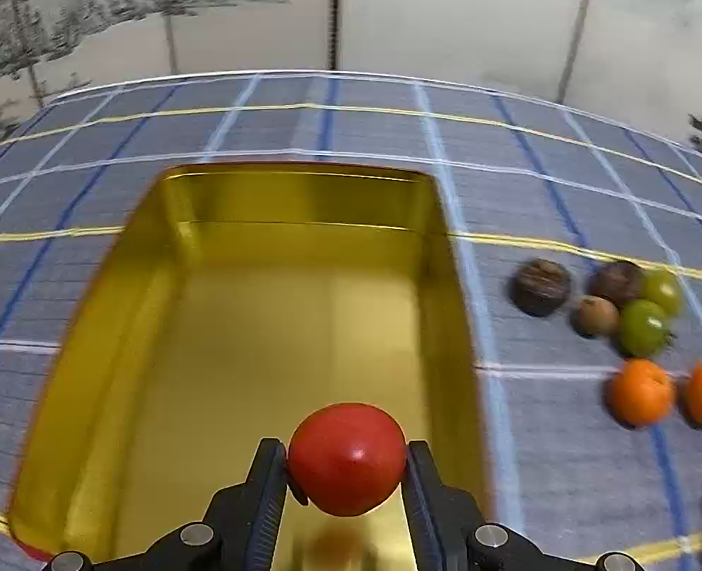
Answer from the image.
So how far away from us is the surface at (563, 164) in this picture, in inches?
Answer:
16 in
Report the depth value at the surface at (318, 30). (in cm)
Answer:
80 cm
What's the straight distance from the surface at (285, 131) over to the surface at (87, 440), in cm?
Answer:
32 cm
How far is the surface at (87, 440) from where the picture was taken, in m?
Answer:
0.17 m
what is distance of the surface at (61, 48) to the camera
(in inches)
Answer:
36 in
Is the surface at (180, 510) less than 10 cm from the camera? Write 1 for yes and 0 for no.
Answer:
0
